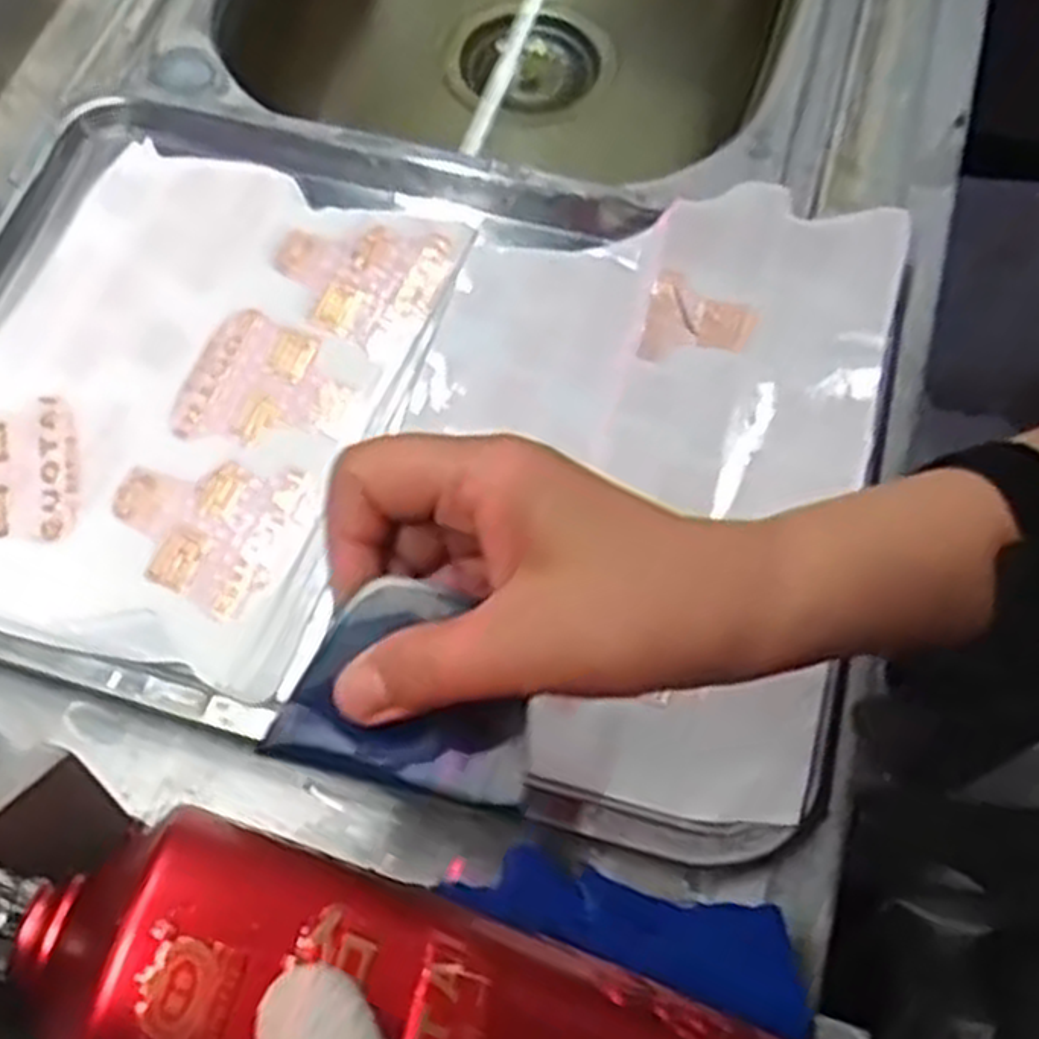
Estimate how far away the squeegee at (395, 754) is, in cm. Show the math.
Endpoints: (269, 727), (524, 794)
Actual size ≈ 7.4 cm
Apparent size = √((524 - 269)² + (794 - 727)²) = 264 px
Focal length ≈ 1140 px
Depth = focal length × actual size / apparent size = 1140 × 7.4 / 264 = 32.0 cm
